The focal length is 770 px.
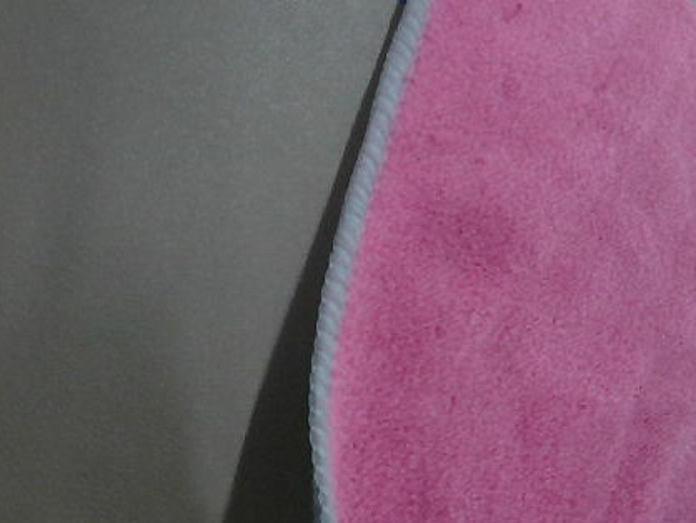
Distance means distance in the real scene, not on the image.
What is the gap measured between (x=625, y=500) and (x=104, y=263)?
0.168 metres

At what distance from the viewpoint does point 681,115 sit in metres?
0.267

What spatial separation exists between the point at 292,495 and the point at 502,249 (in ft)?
0.285

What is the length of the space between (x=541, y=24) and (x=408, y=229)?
0.267ft

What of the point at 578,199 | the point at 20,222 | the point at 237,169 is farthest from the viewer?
the point at 578,199

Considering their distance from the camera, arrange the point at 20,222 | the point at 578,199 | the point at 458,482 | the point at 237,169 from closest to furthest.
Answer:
the point at 20,222
the point at 237,169
the point at 458,482
the point at 578,199

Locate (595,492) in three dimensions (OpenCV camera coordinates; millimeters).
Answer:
(71, 67, 225)

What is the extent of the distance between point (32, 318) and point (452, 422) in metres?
0.105

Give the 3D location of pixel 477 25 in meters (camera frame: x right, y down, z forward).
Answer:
(0.035, -0.064, 0.217)

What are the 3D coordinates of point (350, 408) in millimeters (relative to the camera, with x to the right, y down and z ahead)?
(1, 35, 181)

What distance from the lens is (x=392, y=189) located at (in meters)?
0.195

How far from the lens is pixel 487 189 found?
212 millimetres

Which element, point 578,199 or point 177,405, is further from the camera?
point 578,199

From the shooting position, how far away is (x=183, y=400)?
0.163 meters

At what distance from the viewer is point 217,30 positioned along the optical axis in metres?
0.174

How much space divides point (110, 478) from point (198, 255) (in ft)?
0.165

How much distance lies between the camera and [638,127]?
0.252 metres

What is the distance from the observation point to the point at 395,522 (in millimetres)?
184

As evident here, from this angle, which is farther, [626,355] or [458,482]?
[626,355]

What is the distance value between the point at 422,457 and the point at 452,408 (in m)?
0.015

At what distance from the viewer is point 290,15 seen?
18.5 centimetres

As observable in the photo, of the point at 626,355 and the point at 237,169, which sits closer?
the point at 237,169

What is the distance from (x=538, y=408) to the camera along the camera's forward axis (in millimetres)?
214
